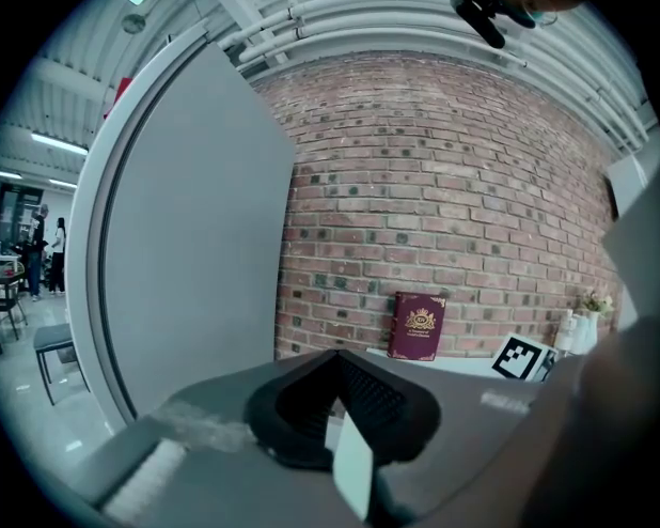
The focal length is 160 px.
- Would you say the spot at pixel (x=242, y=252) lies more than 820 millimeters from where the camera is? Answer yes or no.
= No.
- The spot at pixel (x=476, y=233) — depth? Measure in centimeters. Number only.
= 44.5
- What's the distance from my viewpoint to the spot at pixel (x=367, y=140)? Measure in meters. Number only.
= 0.564
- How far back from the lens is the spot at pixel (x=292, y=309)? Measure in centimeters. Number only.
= 62.0
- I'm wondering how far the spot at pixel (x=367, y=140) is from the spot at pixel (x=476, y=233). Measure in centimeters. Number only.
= 55.3
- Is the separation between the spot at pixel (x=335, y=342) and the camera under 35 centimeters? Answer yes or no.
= No.
